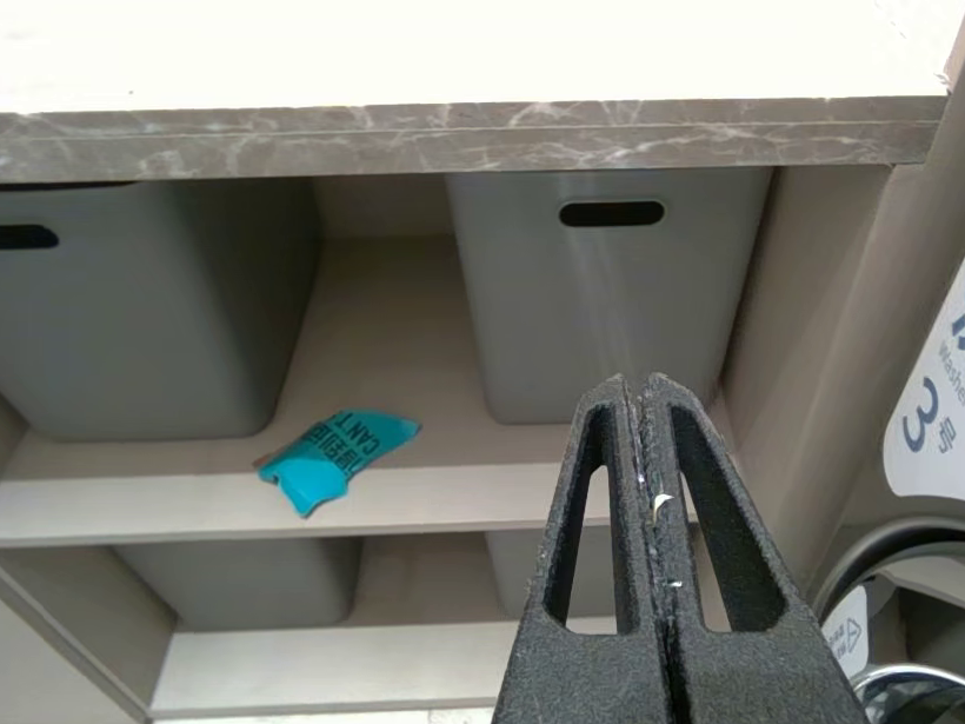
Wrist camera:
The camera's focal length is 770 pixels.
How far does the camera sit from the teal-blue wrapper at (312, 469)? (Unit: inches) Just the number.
28.0
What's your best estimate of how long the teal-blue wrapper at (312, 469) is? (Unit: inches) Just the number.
4.8
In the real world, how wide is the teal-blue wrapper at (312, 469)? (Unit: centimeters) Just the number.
6.4
